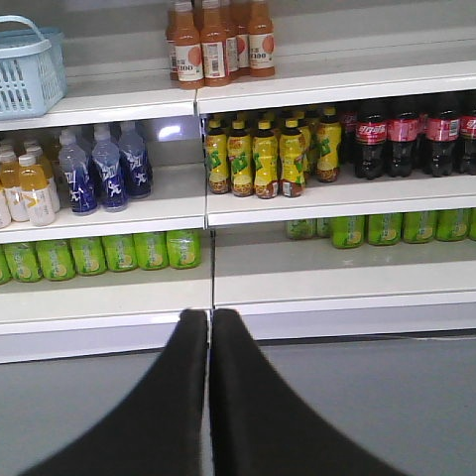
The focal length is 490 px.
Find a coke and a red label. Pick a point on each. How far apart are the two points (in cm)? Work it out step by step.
Coke: pixel (372, 114), depth ≈ 129.2 cm
Red label: pixel (475, 128), depth ≈ 126.2 cm
Gap in the image plane ≈ 25.7 cm
Depth gap = 129.2 - 126.2 = 3.0 cm
Total distance = sqrt(gap in the image plane^2 + depth gap^2) = sqrt(25.7^2 + 3.0^2) = 25.9 cm
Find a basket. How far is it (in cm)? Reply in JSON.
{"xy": [13, 69], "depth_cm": 106.0}
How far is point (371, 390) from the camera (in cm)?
123.0
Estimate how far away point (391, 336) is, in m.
1.392
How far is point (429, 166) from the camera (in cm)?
134.4
